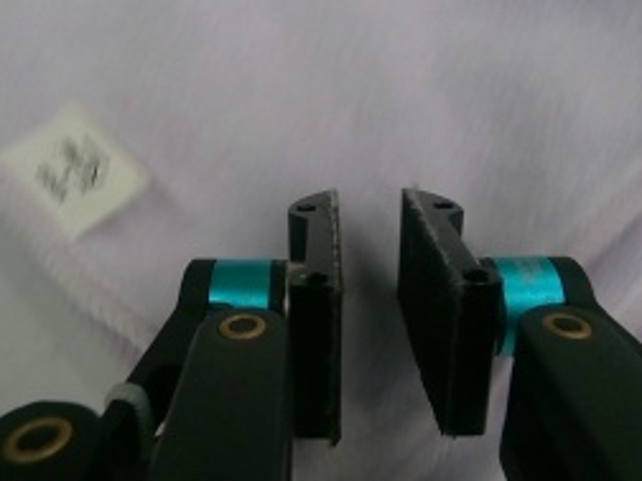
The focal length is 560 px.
[INFO] the point at 108,174 distance to camera: 6.3 in
[INFO] viewer distance to the point at 115,156: 6.4 in
[INFO] true distance the point at 161,357 to the point at 462,258: 1.7 in
